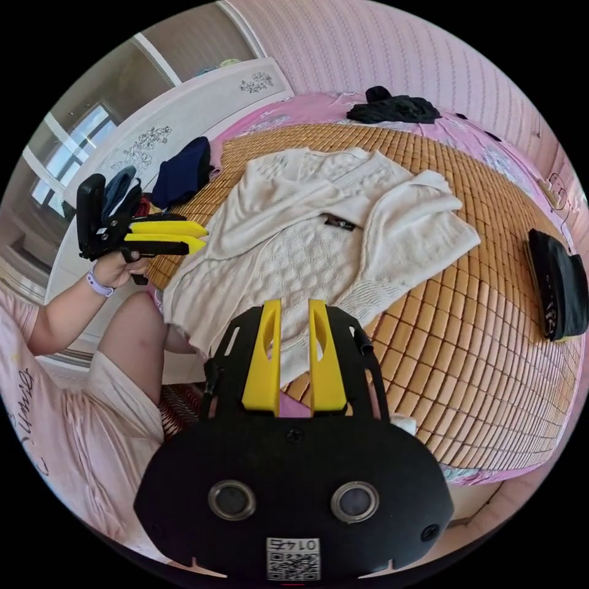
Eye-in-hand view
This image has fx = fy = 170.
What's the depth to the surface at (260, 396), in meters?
Around 0.060 m.
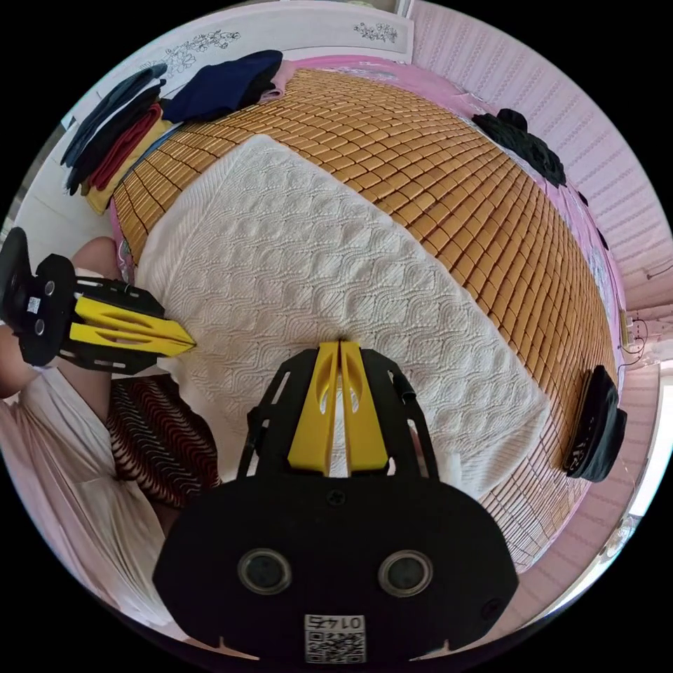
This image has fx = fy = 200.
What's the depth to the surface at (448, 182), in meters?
Around 0.205 m.
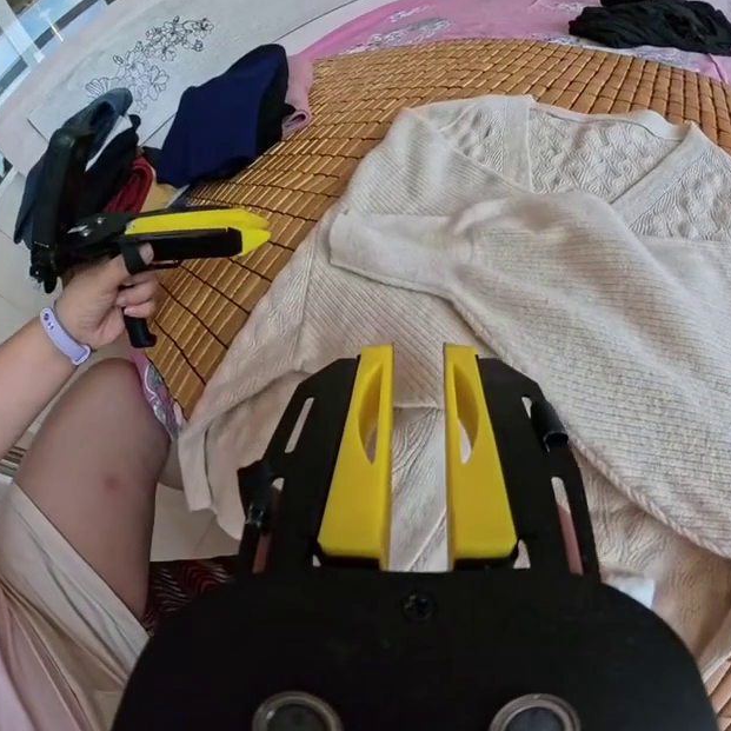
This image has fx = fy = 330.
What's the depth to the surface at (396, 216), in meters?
Around 0.275 m.
